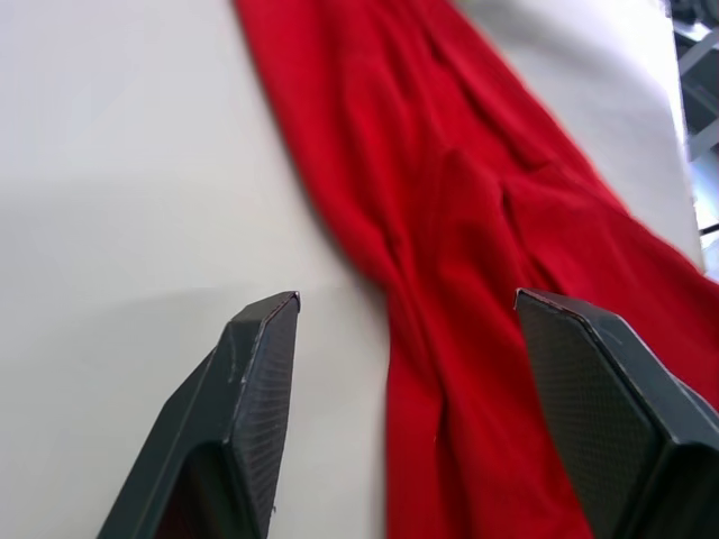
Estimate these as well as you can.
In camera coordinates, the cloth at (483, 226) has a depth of 0.148 meters.
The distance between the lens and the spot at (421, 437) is 0.118 meters.
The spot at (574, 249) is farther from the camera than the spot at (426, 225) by 0.028 meters.
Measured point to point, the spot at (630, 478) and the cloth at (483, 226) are 0.098 meters apart.
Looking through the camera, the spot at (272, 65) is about 0.184 meters away.
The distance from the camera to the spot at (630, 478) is 0.060 meters.
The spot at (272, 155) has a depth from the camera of 0.171 meters.
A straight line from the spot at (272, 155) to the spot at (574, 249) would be 0.126 meters long.
